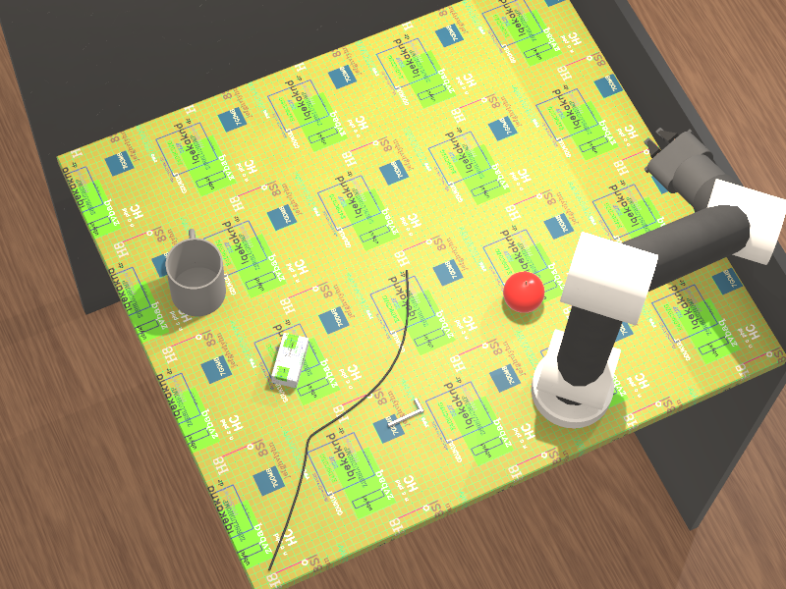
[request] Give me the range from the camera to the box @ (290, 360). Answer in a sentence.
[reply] It's roughly 2.92 m from the lens.
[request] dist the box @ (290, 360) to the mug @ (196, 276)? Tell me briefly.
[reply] About 0.23 m, straight-line.
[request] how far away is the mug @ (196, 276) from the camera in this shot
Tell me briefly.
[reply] Approximately 3.01 m.
